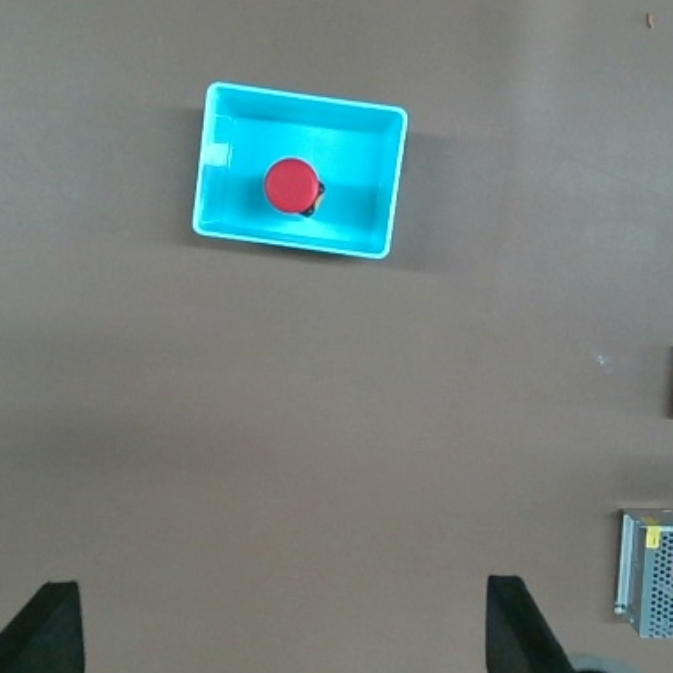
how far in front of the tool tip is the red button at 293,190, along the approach around 13.1 inches
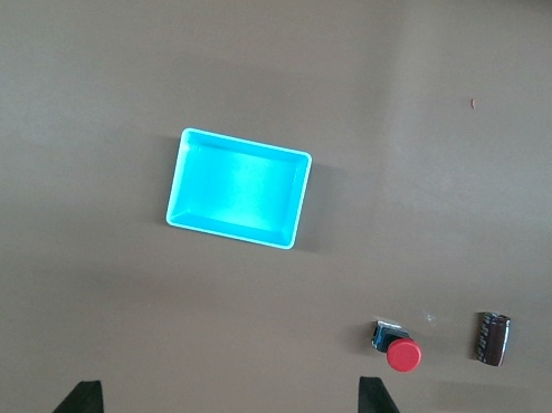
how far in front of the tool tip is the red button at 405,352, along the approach around 12.3 inches
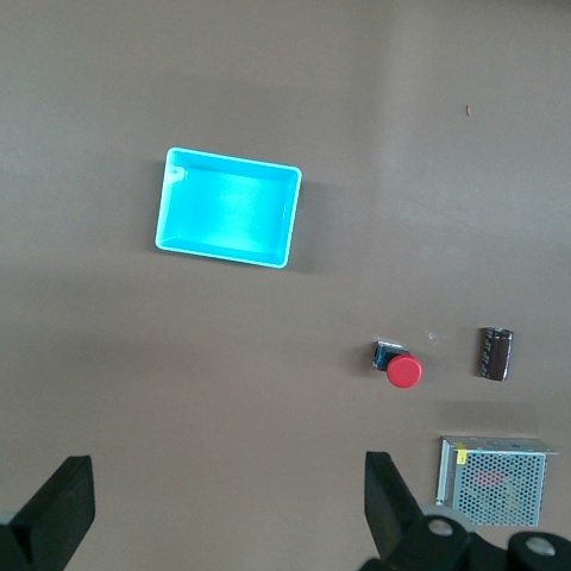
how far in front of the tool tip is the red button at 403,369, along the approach around 13.5 inches
